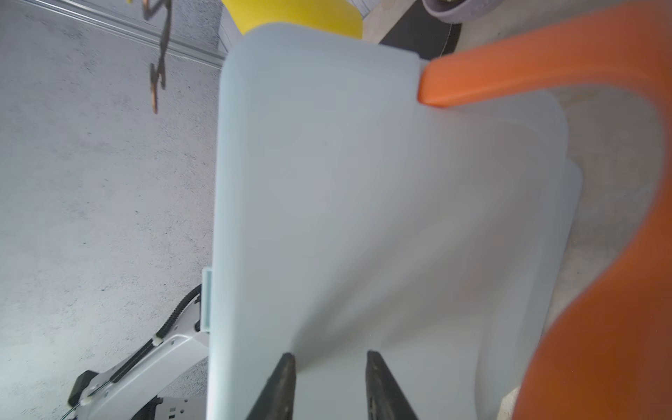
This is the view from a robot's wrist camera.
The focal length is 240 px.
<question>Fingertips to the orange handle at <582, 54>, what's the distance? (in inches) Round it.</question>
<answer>Around 5 inches, I'd say.</answer>
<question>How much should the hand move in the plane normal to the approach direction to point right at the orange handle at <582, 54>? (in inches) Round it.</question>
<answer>Shift 2 inches right and 4 inches up.</answer>
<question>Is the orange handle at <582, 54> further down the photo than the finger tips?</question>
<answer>No.</answer>
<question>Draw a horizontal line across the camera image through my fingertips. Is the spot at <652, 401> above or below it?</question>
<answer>The spot at <652, 401> appears below the fingertips in the camera image.</answer>
